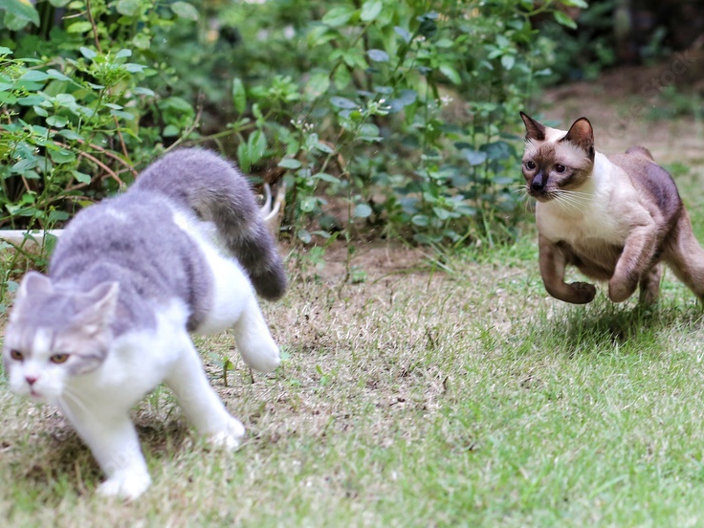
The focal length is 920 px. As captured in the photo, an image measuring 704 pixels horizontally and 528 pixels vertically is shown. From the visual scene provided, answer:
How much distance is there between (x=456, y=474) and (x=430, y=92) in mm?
3328

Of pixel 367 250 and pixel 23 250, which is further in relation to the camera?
pixel 367 250

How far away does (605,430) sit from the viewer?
294 centimetres

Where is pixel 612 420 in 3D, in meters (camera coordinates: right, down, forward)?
(0.86, 0.52, 3.02)

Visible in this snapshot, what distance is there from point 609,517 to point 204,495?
3.60ft

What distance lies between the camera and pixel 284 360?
11.6 ft

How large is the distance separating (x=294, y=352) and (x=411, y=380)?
56cm

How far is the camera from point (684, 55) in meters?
9.68

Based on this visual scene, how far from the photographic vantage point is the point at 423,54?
5040mm

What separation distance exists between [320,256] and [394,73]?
4.03ft

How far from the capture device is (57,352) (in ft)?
7.49

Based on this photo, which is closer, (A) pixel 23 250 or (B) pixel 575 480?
(B) pixel 575 480

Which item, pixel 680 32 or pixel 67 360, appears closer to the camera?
pixel 67 360

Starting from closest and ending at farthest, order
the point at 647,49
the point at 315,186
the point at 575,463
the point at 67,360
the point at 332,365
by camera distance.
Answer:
the point at 67,360, the point at 575,463, the point at 332,365, the point at 315,186, the point at 647,49

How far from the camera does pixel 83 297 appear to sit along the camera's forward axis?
2.34m

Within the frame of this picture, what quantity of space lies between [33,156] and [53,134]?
205 millimetres

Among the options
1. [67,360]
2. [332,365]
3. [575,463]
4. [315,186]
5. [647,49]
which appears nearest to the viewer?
[67,360]

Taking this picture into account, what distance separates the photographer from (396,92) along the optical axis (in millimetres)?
5027

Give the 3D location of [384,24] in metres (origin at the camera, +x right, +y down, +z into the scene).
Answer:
(0.17, -1.30, 4.98)

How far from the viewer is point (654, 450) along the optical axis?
2831 millimetres

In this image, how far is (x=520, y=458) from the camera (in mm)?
2743

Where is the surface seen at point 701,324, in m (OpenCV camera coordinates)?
(1.56, 0.27, 4.05)

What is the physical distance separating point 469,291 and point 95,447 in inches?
93.8
